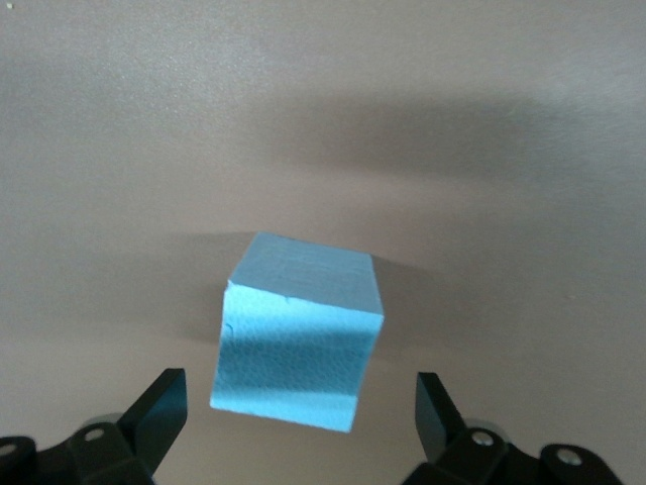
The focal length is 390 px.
Prompt: Estimate the camera's range to the blue block located at (x=299, y=333).
Options: 96 millimetres | 141 millimetres
Response: 141 millimetres

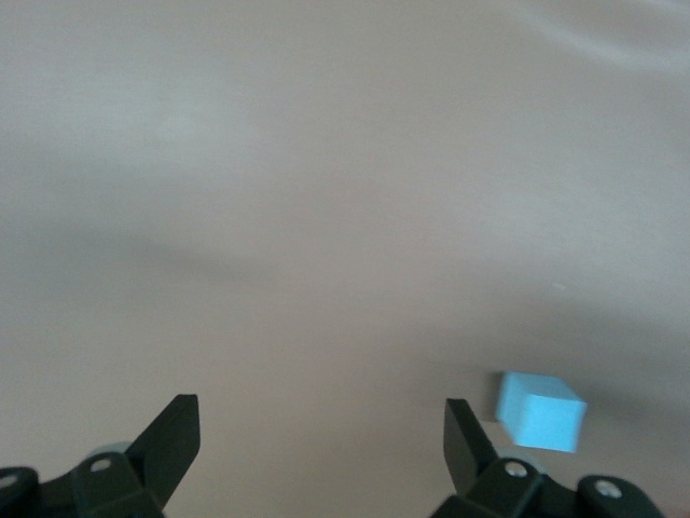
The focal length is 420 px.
Prompt: Estimate the camera's range to the bare brown tabletop located at (x=323, y=193).
Options: 460 millimetres | 220 millimetres
Response: 460 millimetres

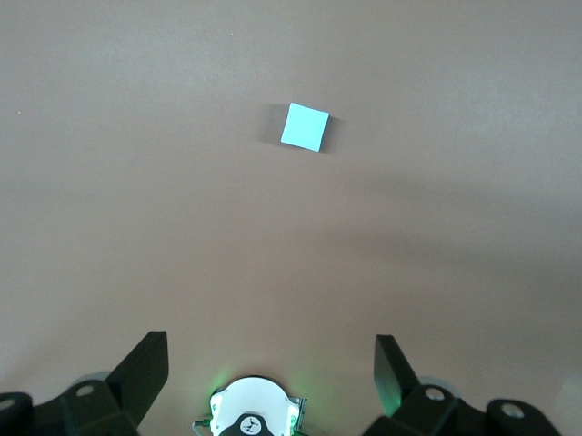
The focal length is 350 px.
Prompt: Estimate the camera's range to the spot at (x=475, y=185).
Options: 1922 millimetres | 605 millimetres | 890 millimetres | 1308 millimetres
Response: 605 millimetres

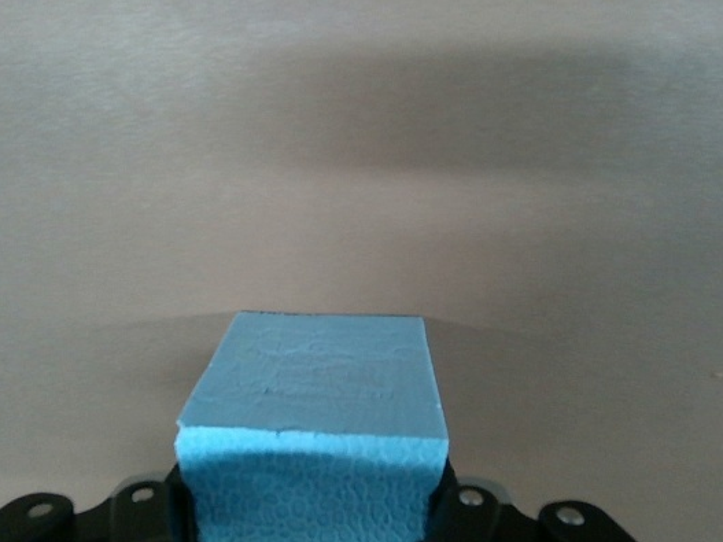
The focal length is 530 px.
Prompt: Estimate the camera's range to the blue block located at (x=309, y=399).
Options: 252 millimetres | 123 millimetres
Response: 123 millimetres

